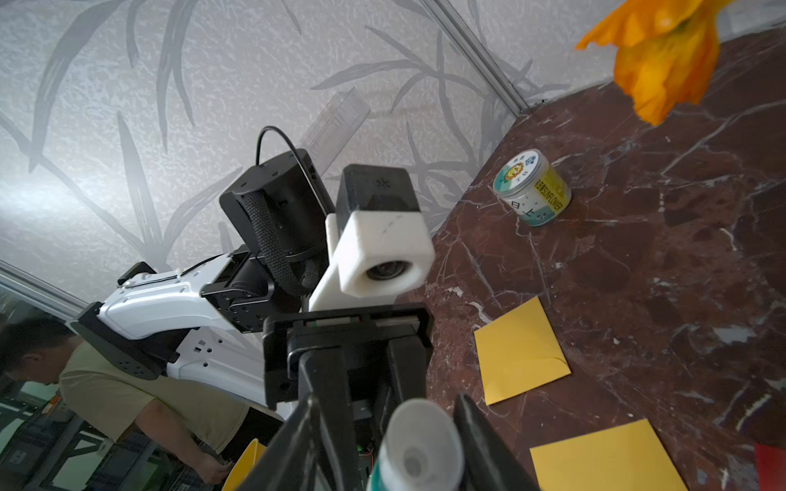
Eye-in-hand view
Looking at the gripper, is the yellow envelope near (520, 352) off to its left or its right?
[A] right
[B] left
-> [A] right
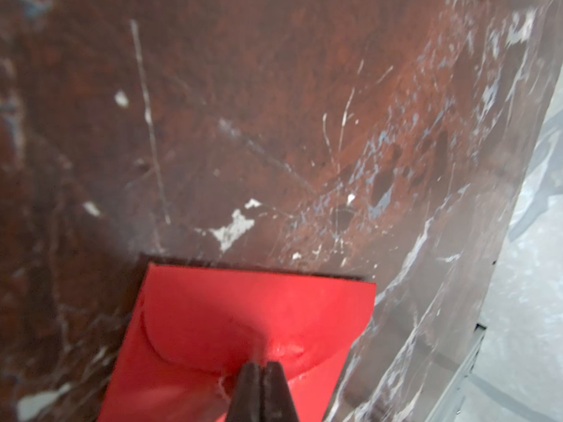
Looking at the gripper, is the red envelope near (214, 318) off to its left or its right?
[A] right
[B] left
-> [B] left
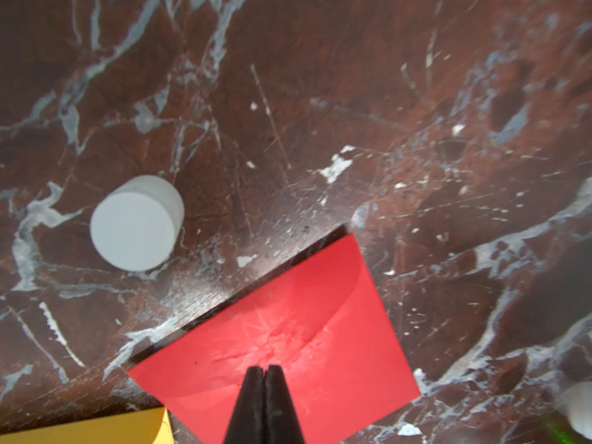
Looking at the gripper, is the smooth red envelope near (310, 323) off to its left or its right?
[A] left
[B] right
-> [B] right
